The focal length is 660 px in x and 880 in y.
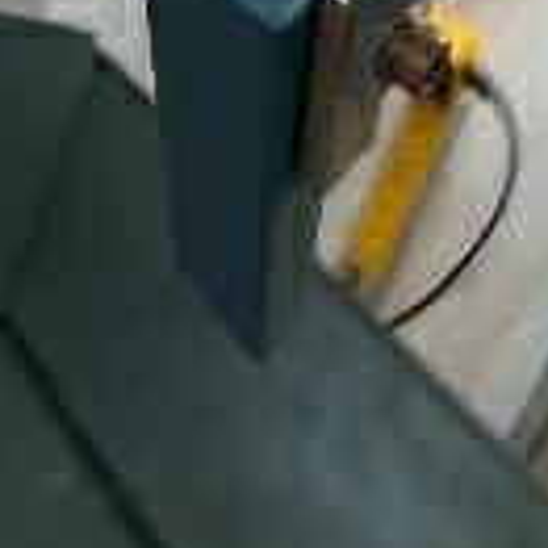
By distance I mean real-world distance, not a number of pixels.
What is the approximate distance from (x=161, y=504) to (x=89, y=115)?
30.0cm

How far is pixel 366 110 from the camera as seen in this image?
126mm

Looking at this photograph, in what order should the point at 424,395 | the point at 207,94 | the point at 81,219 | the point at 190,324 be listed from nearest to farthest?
the point at 207,94 < the point at 424,395 < the point at 190,324 < the point at 81,219

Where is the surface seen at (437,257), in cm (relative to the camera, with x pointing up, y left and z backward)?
(1.2, -14.3, -59.5)

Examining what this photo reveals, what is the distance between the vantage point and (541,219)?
0.537 m

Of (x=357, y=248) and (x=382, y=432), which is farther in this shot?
(x=357, y=248)

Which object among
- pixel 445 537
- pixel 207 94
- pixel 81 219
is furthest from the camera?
pixel 81 219

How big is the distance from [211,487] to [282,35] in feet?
1.310

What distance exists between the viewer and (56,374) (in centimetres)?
52.4

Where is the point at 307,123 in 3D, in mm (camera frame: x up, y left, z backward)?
(22, -6, -128)

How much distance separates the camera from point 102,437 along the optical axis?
0.501 metres

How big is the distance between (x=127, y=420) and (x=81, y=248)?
0.132m

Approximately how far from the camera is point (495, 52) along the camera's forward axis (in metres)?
0.558

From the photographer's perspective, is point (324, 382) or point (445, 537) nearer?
point (445, 537)

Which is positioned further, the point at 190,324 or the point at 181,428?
the point at 190,324

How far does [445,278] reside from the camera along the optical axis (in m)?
0.584

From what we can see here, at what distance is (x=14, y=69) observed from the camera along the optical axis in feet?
1.873

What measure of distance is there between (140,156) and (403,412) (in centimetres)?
28.9

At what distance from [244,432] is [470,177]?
0.255 meters

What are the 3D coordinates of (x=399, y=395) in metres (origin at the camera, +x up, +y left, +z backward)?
(-0.066, -0.091, -0.497)

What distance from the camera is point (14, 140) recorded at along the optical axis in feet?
1.859

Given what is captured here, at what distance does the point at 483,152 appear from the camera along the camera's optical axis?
0.567 metres

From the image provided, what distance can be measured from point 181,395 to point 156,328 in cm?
5.0
